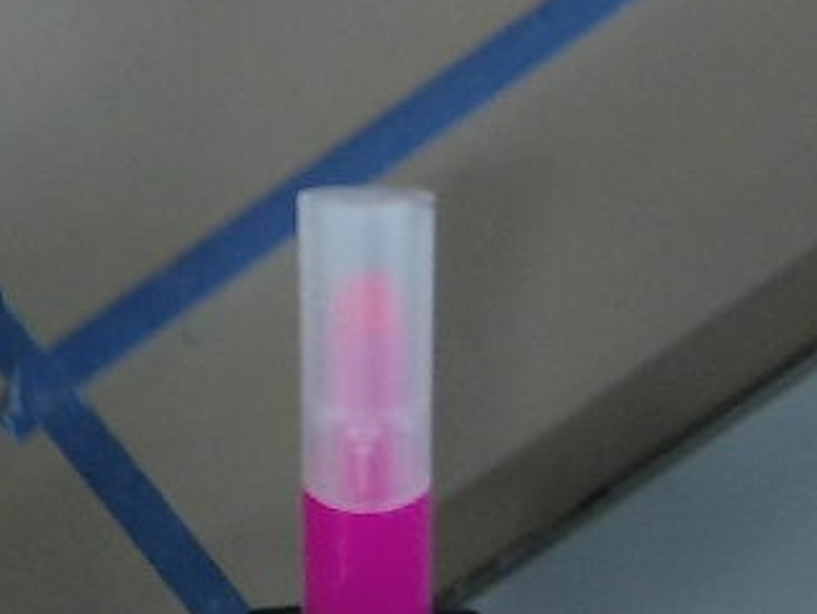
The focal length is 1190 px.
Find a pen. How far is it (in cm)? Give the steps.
Pixel: (363, 237)
Opposite edges: (304, 527), (430, 527)
Size in pixels = 430 - 304 = 126 px
True size: about 1.5 cm
Distance = focal length * true size / size in pixels = 1190 * 1.5 / 126 = 14.2 cm
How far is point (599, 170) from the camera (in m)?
0.23
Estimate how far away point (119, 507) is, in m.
0.23
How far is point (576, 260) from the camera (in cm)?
22.9
